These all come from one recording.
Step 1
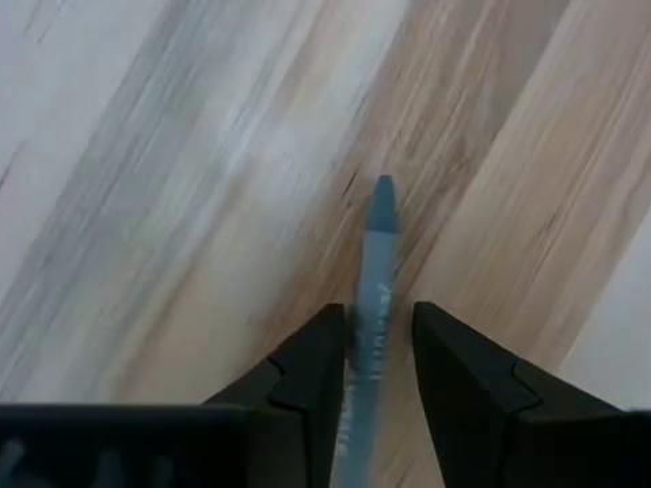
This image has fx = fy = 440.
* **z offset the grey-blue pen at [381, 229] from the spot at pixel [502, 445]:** 0.046 metres
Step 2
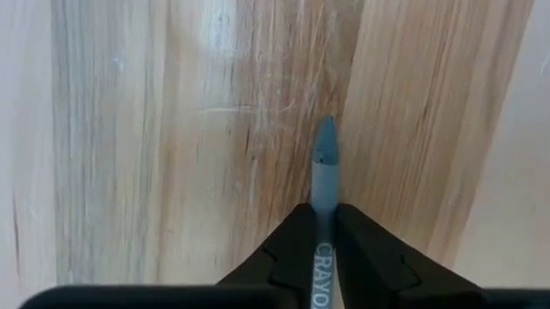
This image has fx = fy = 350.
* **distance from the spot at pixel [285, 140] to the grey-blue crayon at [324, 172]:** 0.014 metres
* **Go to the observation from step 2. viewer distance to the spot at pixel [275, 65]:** 0.098 metres
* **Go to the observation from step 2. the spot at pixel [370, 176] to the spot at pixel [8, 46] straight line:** 0.111 metres
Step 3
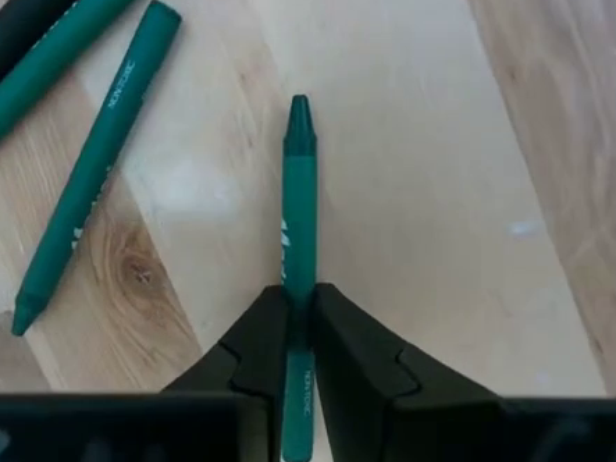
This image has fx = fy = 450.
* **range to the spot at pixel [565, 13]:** 0.090 metres
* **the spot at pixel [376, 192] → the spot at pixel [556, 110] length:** 0.038 metres
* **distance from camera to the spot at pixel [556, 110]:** 0.094 metres
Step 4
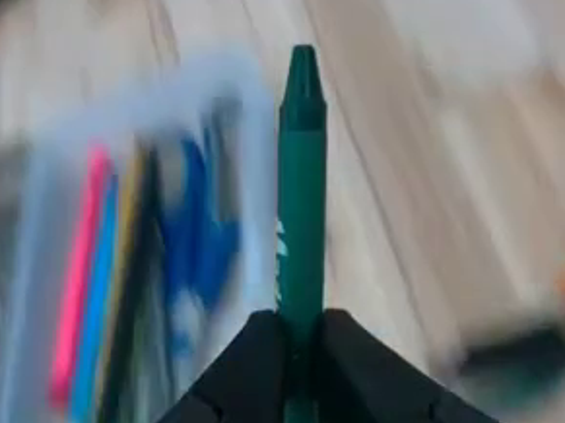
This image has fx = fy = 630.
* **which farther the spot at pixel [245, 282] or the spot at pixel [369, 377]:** the spot at pixel [245, 282]
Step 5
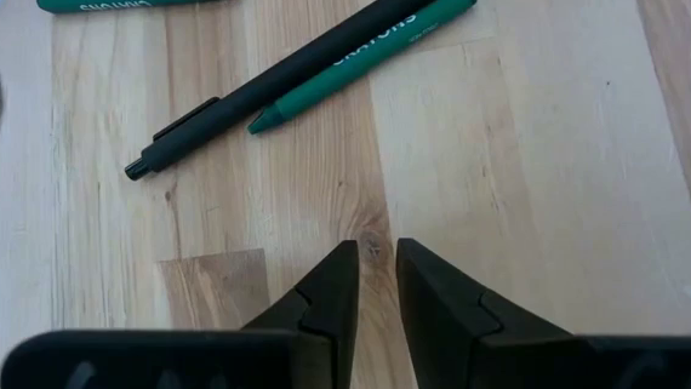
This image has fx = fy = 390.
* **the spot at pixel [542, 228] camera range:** 0.120 metres
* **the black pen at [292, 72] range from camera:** 0.135 metres
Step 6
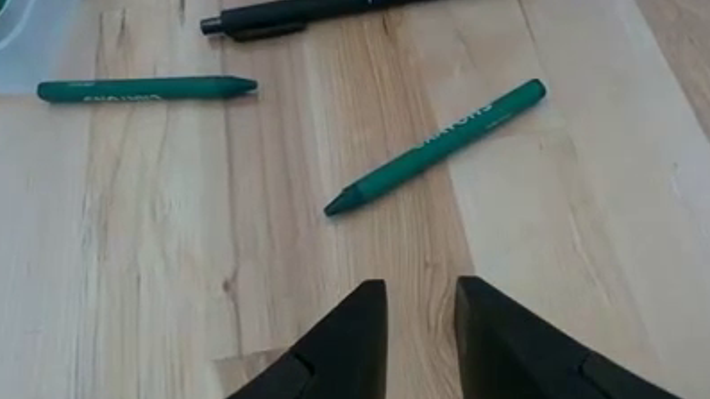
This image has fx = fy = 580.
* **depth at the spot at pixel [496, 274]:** 0.179 metres
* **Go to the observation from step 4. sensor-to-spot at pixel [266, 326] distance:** 0.097 metres
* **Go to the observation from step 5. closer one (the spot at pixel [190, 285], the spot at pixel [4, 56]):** the spot at pixel [190, 285]
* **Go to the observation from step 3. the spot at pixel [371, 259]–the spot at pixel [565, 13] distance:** 0.060 metres
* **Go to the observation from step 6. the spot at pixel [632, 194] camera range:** 0.186 metres
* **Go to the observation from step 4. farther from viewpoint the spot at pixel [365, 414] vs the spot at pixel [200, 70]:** the spot at pixel [200, 70]
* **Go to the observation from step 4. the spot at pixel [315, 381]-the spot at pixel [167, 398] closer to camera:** the spot at pixel [315, 381]
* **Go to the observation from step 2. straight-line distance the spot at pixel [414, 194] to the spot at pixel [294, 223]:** 0.039 metres
